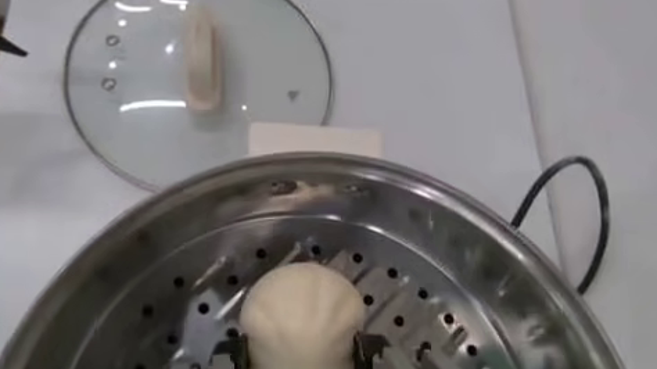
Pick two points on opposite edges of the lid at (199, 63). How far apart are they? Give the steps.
Physical span ≈ 27.3 cm
Edge pixels: (69, 112), (309, 23)
Span in pixels = √((309 − 69)² + (112 − 23)²) = 256 px
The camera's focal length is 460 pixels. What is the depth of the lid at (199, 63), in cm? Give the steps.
Depth = focal length × physical span / span in pixels = 460 × 27.3 / 256 = 49.1 cm
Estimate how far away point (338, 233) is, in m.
0.295
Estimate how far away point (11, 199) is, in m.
0.428
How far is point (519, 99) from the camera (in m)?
0.525
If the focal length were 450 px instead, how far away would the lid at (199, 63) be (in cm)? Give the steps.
Depth = focal length × physical span / span in pixels = 450 × 27.3 / 256 = 48.0 cm
